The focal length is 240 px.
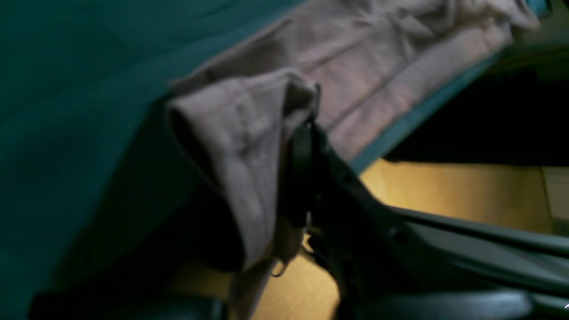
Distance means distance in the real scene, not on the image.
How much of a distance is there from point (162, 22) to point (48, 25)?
6.0 centimetres

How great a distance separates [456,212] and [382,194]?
71.8 cm

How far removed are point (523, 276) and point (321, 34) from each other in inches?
9.29

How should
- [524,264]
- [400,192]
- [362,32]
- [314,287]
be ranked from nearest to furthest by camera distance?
[524,264], [362,32], [314,287], [400,192]

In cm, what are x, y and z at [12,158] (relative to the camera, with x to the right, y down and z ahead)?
(-15.1, -0.2, 12.8)

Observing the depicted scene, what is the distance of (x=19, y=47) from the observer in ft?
0.421

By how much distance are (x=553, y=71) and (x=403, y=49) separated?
713 millimetres

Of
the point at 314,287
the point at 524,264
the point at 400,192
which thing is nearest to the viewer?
the point at 524,264

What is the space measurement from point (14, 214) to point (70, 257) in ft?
0.119

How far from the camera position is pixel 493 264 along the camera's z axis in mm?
175

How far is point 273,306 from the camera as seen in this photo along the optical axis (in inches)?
39.94

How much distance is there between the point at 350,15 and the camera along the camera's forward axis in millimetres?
224

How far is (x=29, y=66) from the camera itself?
5.13 inches

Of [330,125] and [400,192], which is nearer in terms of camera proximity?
[330,125]

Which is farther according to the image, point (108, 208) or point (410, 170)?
point (410, 170)

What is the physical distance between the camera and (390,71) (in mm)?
245

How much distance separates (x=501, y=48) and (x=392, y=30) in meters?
0.201

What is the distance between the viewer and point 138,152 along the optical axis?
0.155m

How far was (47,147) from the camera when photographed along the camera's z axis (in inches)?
5.31

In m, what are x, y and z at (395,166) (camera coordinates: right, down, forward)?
(0.594, 0.019, 1.351)

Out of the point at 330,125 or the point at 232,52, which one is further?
the point at 330,125

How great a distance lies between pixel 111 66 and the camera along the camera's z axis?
0.483 ft

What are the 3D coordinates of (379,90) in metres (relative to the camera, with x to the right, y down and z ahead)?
(0.089, -0.071, 0.238)
